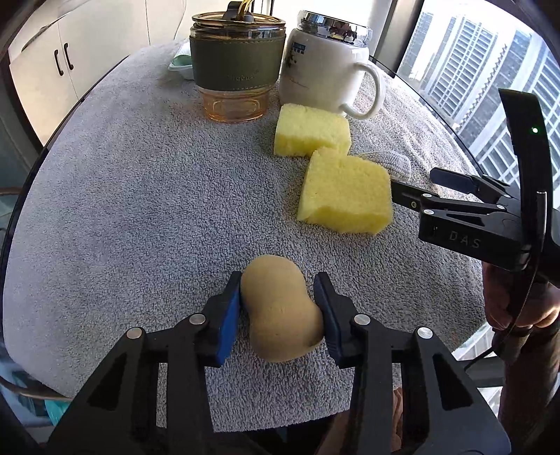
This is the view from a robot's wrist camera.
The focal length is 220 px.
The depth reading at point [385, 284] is 13.4 centimeters.
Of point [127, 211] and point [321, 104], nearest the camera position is point [127, 211].
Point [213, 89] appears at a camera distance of 15.9 centimeters.
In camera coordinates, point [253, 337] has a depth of 8.5 centimeters.
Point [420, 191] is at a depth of 13.6 centimeters.
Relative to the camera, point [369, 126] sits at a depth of 22.0 centimeters.
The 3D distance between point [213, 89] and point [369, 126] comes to 17.6 centimeters.
